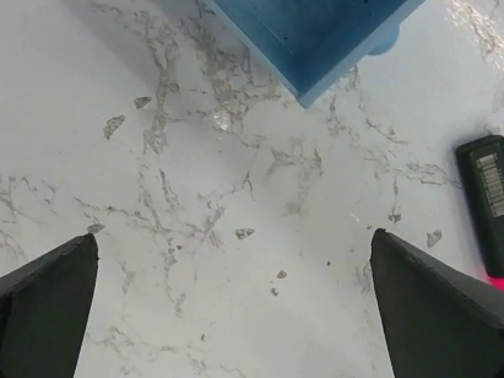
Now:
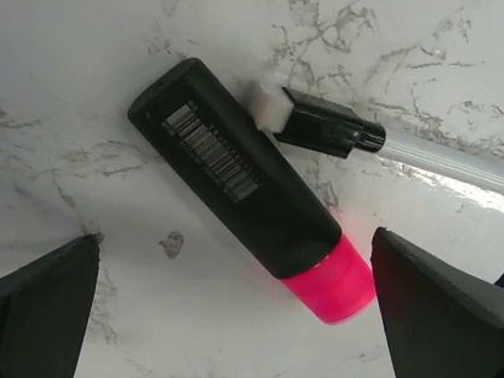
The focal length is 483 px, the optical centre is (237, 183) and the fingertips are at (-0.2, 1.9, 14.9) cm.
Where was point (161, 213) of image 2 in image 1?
[437, 216]
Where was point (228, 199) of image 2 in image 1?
[491, 213]
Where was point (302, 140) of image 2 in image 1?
out of view
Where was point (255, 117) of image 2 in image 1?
out of view
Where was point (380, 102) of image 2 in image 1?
out of view
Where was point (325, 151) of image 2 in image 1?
out of view
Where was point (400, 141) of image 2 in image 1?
out of view
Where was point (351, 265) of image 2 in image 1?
out of view
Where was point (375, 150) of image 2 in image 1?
out of view
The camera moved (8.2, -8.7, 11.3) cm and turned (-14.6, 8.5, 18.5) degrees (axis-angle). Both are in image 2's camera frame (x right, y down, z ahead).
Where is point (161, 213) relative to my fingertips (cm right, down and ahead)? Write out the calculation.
Same point in image 1: (437, 216)
Lens distortion: small
With the camera's turn undone = (437, 216) rotated by (14.6, -8.5, -18.5) degrees = (343, 42)
Shift in x = 343 - 161 = 182 px
Pixels from centre = 343 - 237 = 106 px
Depth = (focal length * move right - pixels from centre * move ahead) / shift = (483 * 8.2 - 106 * 11.3) / 182 = (3960.6 - 1197.8) / 182 = 2762.8 / 182 = 15.2 cm
Right of the camera = (x - centre x) * depth / focal length = (161 - 237) * 15.2 / 483 = -2.4 cm
Down from the camera = (y - centre y) * depth / focal length = (213 - 183) * 15.2 / 483 = 0.9 cm
From the fingertips = (right, down, depth) - fingertips = (-2.4, 0.9, 15.2) - (-0.2, 1.9, 14.9) = (-2.2, -1.0, 0.3) cm
Between the fingers? maybe
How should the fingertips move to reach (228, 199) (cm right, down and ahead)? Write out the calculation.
Same point in image 1: (491, 213)
Lens distortion: small
With the camera's turn undone = (491, 213) rotated by (14.6, -8.5, -18.5) degrees = (391, 23)
Shift in y = 23 - 199 = -176 px
Pixels from centre = 23 - 183 = -160 px
Depth = (focal length * move down - pixels from centre * move ahead) / shift = (483 * (-8.7) - (-160) * 11.3) / (-176) = (-4202.1 - (-1808)) / (-176) = -2394.1 / (-176) = 13.6 cm
Right of the camera = (x - centre x) * depth / focal length = (228 - 237) * 13.6 / 483 = -0.3 cm
Down from the camera = (y - centre y) * depth / focal length = (199 - 183) * 13.6 / 483 = 0.5 cm
From the fingertips = (right, down, depth) - fingertips = (-0.3, 0.5, 13.6) - (-0.2, 1.9, 14.9) = (-0.1, -1.4, -1.3) cm
Between the fingers? no
